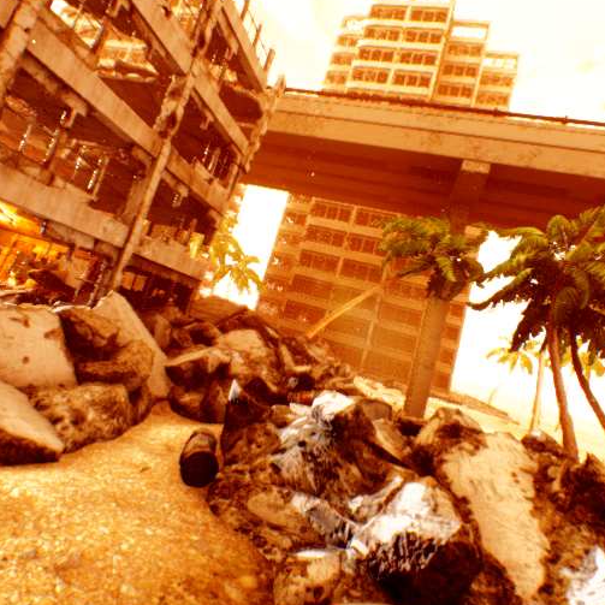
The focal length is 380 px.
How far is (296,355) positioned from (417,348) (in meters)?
17.8

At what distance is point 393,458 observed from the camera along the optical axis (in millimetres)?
6619

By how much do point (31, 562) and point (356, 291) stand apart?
3935 centimetres

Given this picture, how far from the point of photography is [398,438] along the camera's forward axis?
331 inches

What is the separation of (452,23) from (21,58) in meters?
58.5

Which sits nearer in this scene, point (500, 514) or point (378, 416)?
point (500, 514)

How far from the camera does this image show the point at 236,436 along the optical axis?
7118 mm

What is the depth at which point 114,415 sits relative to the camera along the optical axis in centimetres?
675

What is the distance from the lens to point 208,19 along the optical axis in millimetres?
12251

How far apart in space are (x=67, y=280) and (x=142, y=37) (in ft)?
58.8

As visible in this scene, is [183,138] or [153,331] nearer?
[153,331]

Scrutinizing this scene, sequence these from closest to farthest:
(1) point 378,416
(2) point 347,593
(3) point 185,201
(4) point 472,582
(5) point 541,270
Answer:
(2) point 347,593 → (4) point 472,582 → (1) point 378,416 → (3) point 185,201 → (5) point 541,270

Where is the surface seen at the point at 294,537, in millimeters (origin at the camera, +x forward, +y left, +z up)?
(5107, 102, -2920)

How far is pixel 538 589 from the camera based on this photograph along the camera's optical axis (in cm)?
483

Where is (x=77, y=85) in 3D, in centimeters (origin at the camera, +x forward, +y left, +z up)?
(869, 529, 511)

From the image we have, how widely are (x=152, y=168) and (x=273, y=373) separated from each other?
7411mm

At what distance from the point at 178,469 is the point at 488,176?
1026 inches

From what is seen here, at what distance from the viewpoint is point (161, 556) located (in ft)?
13.0

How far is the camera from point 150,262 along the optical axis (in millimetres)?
13207

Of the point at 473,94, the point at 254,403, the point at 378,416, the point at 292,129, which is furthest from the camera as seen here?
the point at 473,94

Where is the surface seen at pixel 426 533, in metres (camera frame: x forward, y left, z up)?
(4.48, -1.37, -2.53)

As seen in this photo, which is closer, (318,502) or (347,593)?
(347,593)

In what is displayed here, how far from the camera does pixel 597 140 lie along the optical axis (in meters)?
21.8
